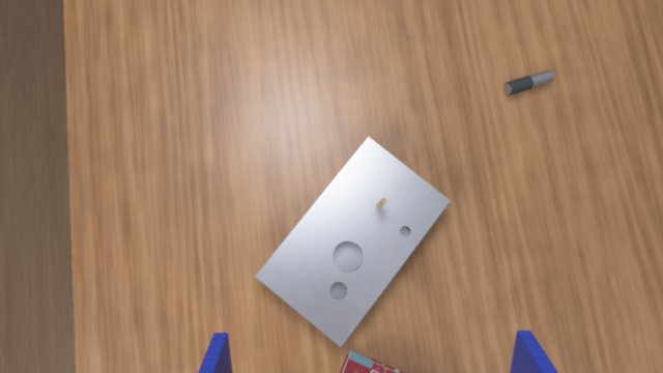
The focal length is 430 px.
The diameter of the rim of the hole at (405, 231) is 0.010 metres.
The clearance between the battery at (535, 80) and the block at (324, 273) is 0.136 metres.
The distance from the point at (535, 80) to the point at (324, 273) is 0.293 metres.
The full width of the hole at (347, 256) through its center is 0.028 metres.
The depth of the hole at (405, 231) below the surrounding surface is 0.008 metres.
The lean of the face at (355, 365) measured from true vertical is 90 degrees.
